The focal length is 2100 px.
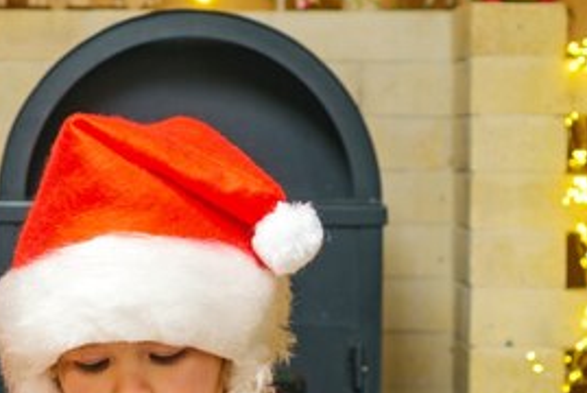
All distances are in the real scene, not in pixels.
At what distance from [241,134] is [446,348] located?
0.57 meters

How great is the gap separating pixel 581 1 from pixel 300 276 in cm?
90

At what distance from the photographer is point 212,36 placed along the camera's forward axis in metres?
3.34

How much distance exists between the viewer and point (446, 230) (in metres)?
3.71

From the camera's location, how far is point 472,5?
345 cm

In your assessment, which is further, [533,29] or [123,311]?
[533,29]

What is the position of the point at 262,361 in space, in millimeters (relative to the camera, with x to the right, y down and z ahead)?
(-29, 157, 2003)

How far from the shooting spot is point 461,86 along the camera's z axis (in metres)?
3.58

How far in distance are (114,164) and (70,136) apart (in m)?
0.05

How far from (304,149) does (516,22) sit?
401 mm

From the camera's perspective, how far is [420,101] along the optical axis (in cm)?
366

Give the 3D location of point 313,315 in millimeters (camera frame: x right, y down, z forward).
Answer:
(31, 187, 3311)

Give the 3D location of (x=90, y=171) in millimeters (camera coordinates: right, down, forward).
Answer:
(-183, -23, 1887)

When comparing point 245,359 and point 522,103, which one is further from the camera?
point 522,103

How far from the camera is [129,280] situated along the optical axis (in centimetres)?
188

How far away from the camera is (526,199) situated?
3.46 meters

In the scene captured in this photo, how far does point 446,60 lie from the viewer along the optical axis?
12.0ft

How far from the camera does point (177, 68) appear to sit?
3.49 metres

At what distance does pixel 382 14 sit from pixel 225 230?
1765 mm

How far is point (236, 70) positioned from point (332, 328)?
1.58ft
